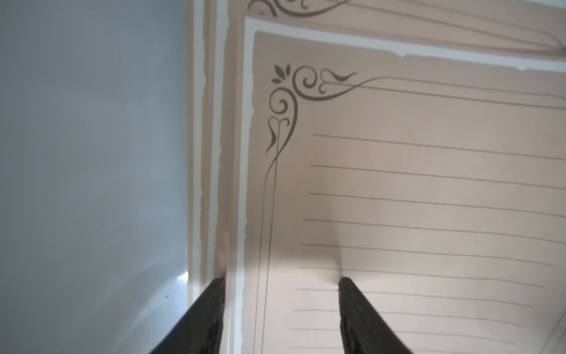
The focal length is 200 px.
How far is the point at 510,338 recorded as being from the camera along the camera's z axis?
0.362ft

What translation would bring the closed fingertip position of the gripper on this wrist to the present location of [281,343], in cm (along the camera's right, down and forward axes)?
(0.0, 3.2, 0.9)

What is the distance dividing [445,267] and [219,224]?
0.109 metres

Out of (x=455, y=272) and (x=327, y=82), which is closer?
(x=327, y=82)

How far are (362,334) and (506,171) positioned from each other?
0.291ft

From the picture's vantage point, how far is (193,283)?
0.094 m

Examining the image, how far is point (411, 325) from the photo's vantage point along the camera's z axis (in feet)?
0.342

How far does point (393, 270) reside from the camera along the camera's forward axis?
0.097 metres

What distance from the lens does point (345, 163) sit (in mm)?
81

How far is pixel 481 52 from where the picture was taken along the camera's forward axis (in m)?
0.073

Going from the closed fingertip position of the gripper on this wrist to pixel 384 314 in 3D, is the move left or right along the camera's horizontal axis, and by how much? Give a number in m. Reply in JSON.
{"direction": "right", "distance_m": 0.054}

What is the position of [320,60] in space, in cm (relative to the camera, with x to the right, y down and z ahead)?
(1.4, -3.9, 7.1)

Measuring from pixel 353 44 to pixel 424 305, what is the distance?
0.120 meters

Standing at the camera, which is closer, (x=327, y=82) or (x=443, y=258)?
(x=327, y=82)

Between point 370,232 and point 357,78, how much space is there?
0.062 m

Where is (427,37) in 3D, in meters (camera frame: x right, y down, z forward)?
(0.052, -0.046, 0.071)

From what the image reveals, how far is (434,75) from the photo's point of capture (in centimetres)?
7.4

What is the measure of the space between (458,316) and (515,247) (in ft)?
0.141

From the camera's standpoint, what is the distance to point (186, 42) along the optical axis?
2.73 inches

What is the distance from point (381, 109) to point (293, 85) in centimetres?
3.5

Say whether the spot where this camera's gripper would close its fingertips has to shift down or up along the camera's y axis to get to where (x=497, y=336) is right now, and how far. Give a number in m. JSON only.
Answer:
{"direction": "down", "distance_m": 0.033}

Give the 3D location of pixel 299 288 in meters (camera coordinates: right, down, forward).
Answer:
(0.008, 0.050, 0.094)

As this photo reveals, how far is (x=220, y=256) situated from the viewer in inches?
3.47

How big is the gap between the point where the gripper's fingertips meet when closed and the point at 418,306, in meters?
0.071
